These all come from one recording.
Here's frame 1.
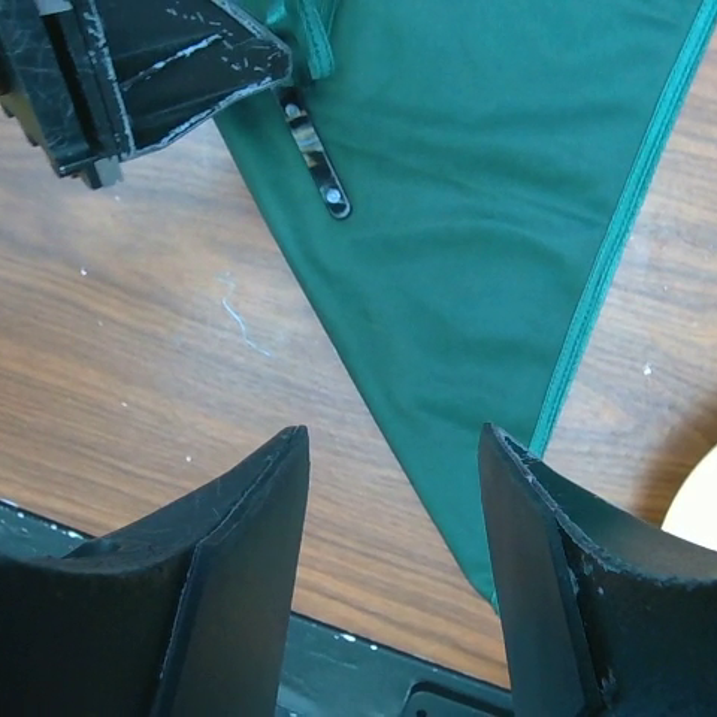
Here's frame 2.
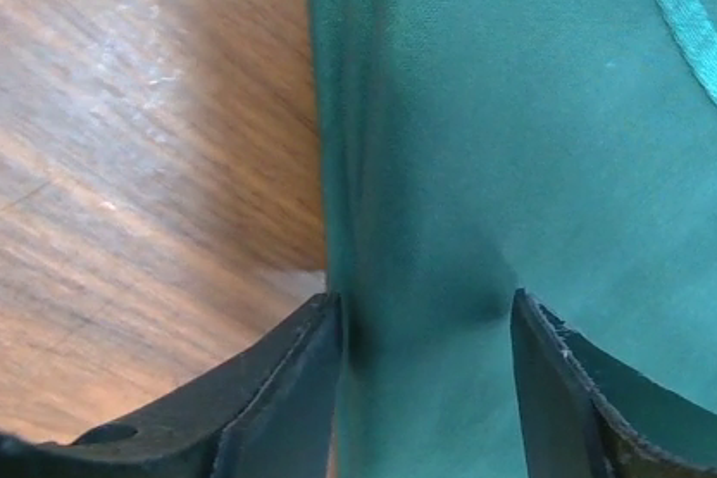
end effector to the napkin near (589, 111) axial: 4 cm
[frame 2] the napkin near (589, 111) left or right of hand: right
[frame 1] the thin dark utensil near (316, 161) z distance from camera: 30 cm
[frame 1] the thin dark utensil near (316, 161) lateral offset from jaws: left by 4 cm
